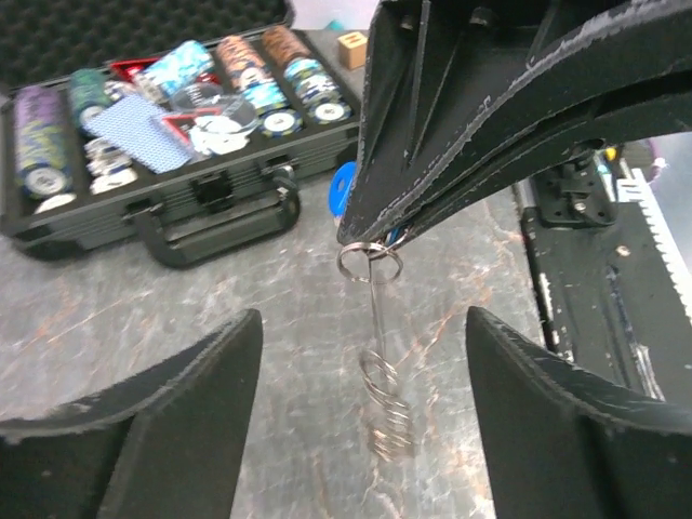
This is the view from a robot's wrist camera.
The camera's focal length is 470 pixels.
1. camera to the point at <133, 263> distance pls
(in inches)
16.7 inches
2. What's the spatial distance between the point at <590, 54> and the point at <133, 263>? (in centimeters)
41.1 centimeters
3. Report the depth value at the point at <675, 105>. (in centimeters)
10.1 centimeters
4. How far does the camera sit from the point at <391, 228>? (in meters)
0.147 meters
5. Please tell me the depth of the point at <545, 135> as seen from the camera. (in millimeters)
120 millimeters
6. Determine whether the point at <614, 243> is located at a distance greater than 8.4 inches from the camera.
yes
